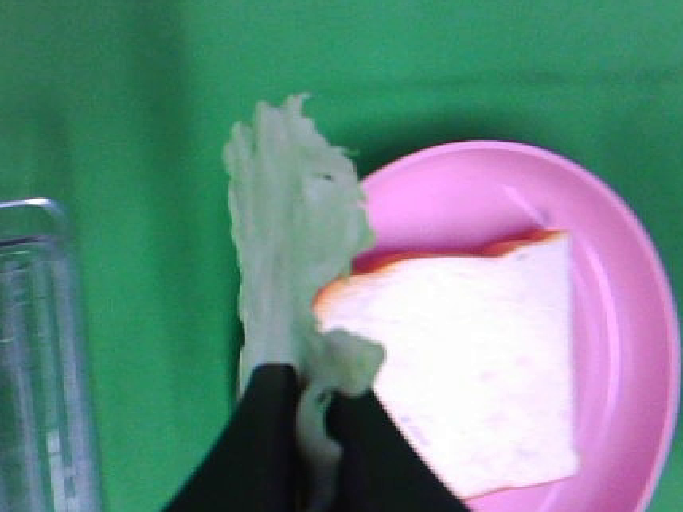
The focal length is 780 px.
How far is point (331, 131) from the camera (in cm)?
32.8
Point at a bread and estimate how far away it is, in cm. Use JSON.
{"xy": [473, 384], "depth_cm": 32.6}
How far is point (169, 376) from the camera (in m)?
0.305
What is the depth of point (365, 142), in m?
0.334
